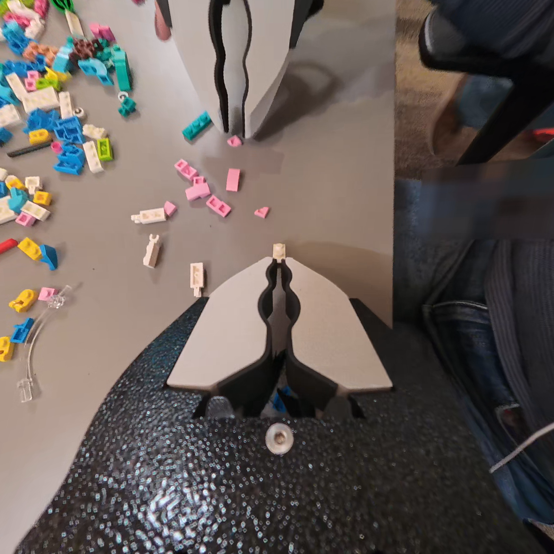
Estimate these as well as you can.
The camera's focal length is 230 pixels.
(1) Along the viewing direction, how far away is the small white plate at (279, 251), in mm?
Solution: 148
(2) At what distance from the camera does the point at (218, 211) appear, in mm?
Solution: 163
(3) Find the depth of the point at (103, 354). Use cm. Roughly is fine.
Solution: 14
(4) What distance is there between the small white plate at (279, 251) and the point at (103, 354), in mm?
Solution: 127
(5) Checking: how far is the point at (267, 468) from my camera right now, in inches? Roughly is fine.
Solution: 2
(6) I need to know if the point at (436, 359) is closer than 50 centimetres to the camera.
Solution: Yes
